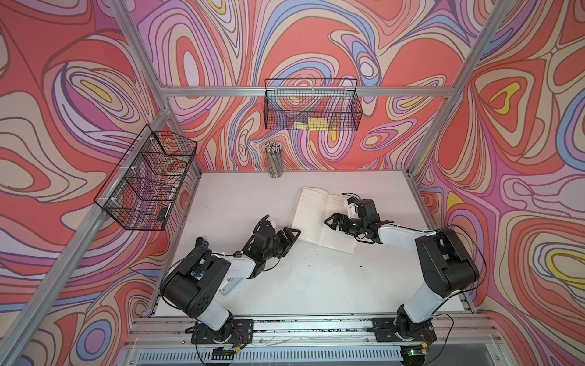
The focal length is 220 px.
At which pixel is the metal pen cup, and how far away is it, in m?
(274, 152), 1.077 m
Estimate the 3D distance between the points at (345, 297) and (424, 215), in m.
0.58
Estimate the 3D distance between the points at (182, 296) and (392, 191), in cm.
103.0
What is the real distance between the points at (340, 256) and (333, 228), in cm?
14.4
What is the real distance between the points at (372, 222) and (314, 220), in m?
0.28
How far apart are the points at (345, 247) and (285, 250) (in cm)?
27.0
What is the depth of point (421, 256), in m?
0.51
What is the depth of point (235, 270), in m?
0.57
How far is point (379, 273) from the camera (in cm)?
87.9
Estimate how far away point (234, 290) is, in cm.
83.9
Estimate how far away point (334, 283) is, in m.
0.85
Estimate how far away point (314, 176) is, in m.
1.22
